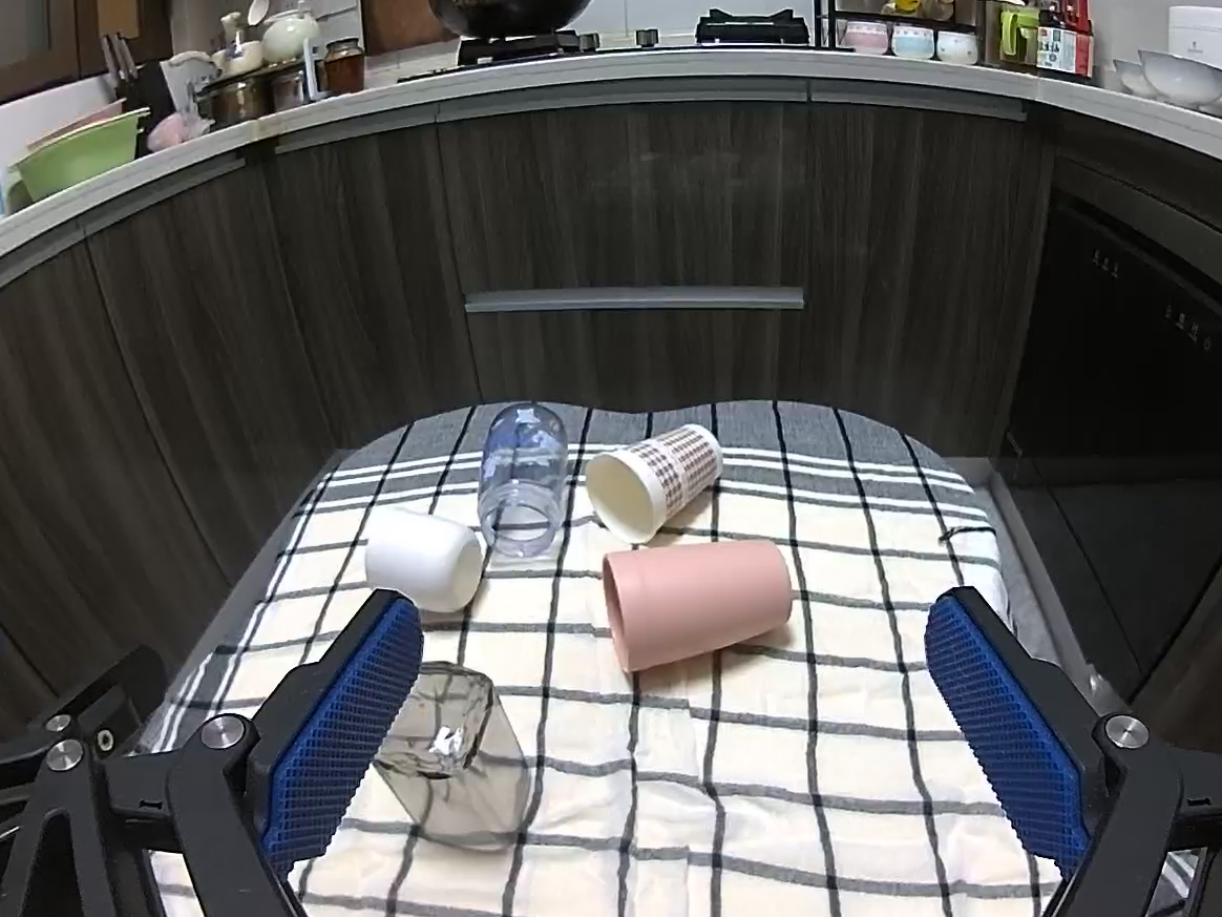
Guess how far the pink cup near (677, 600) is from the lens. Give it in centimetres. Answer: 35 centimeters
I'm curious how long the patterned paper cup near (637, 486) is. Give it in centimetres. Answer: 11 centimeters
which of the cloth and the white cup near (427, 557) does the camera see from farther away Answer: The white cup
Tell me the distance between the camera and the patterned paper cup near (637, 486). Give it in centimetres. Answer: 45 centimeters
